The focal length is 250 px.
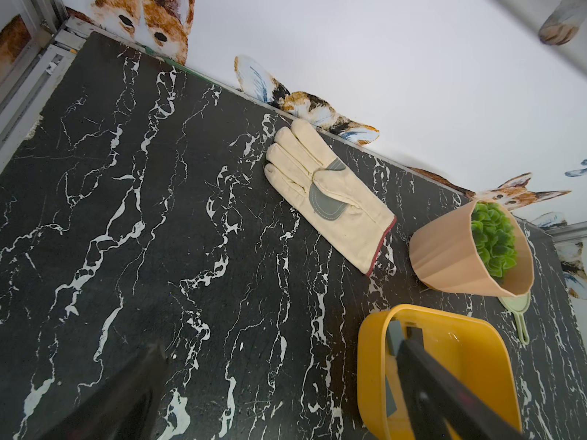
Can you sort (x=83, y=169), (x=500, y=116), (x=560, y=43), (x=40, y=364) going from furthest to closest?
(x=500, y=116) > (x=560, y=43) > (x=83, y=169) > (x=40, y=364)

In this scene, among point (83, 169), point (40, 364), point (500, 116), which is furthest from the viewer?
point (500, 116)

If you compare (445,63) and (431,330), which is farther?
(431,330)

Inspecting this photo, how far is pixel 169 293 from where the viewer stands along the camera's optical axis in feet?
0.919

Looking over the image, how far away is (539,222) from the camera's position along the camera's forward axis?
0.708 m

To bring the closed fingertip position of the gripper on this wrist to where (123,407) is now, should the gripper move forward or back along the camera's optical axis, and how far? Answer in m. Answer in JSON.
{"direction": "back", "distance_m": 0.030}

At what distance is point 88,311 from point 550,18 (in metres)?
0.601

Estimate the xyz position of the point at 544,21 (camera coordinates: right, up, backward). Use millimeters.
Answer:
(300, 222, -300)

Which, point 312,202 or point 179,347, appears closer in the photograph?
point 179,347

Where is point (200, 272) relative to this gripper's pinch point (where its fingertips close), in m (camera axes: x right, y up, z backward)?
(-0.111, -0.012, -0.204)

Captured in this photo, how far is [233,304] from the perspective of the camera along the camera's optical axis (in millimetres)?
305

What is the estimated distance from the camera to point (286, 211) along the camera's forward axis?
14.74 inches

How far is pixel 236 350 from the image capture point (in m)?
0.292

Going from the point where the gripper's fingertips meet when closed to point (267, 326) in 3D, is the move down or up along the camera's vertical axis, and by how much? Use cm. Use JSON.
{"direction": "down", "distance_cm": 7.9}

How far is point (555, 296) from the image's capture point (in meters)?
0.615

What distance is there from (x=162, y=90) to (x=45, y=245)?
23.6 centimetres

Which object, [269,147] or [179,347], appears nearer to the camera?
[179,347]

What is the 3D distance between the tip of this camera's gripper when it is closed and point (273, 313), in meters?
0.237

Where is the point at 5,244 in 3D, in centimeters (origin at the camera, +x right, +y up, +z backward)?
(-28.4, -2.3, -23.2)

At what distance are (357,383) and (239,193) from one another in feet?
0.952

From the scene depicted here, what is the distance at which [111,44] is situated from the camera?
335 mm

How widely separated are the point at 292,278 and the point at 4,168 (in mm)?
345

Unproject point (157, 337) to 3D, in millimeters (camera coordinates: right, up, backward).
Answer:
(-148, -119, -264)

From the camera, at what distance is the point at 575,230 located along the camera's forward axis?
0.689 metres

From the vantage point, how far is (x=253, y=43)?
14.05 inches

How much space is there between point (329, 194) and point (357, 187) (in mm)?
60

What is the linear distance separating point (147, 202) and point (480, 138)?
568 mm
